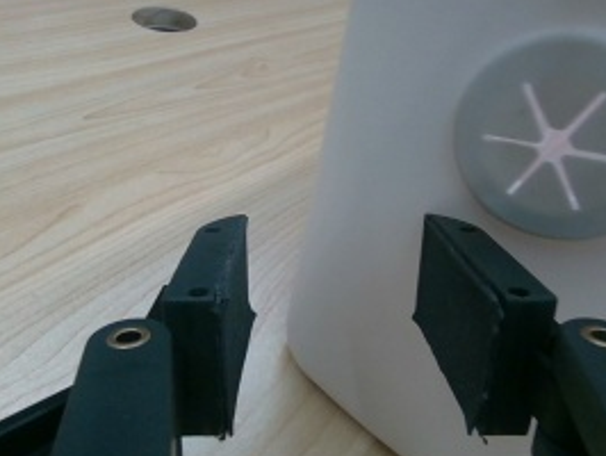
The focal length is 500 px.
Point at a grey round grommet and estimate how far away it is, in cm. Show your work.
Pixel: (568, 142)
Opposite edges: (570, 35), (570, 238)
Size in pixels = 238 - 35 = 203 px
Physical size ≈ 4.6 cm
Distance = focal length · physical size / size in pixels = 500 · 4.6 / 203 = 11.3 cm
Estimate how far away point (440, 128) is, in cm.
12.2
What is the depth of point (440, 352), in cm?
9.9
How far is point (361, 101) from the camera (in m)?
0.129
